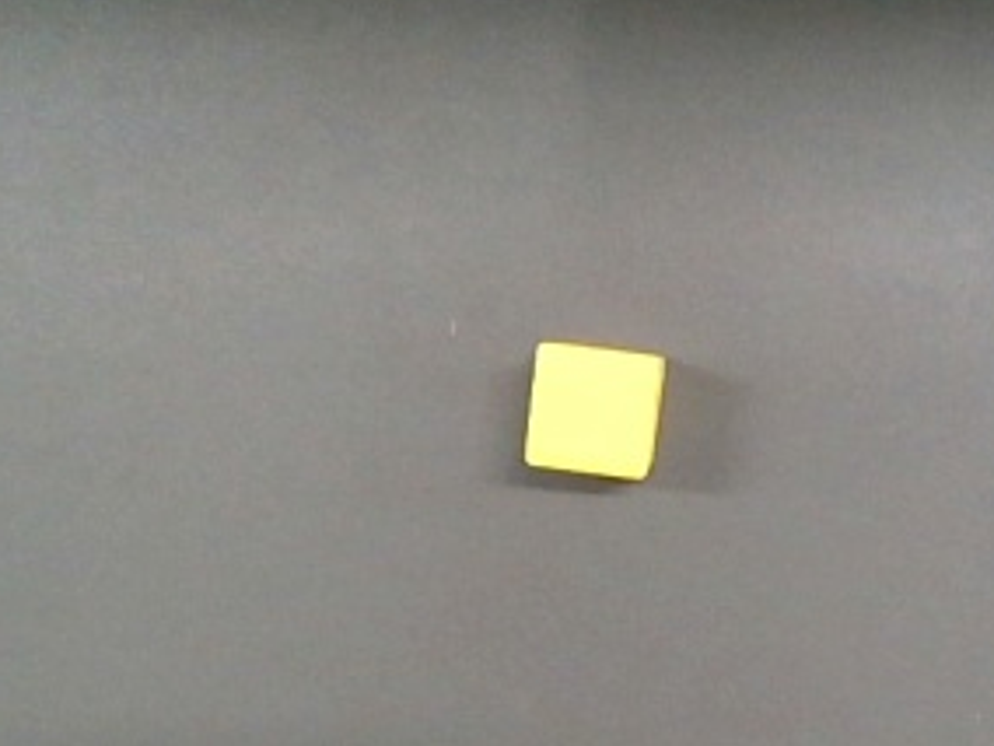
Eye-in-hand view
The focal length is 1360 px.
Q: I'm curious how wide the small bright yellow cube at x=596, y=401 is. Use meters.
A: 0.052 meters
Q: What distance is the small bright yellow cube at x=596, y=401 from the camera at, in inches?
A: 21.7 inches
